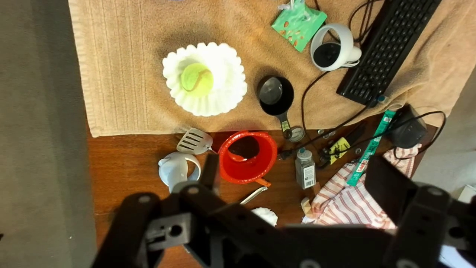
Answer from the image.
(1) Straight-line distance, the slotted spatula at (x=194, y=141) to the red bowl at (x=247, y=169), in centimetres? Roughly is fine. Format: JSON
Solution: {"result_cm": 16}
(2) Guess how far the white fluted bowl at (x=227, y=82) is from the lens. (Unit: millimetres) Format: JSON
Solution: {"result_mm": 568}
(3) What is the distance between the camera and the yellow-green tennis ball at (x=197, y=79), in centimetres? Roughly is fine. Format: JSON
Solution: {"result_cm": 51}
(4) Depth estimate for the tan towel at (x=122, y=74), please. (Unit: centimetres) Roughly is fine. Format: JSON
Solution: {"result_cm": 51}
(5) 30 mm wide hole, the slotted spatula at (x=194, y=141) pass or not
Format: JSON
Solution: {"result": false}
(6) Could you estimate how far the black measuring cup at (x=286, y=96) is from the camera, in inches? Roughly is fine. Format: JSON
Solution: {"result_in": 25}
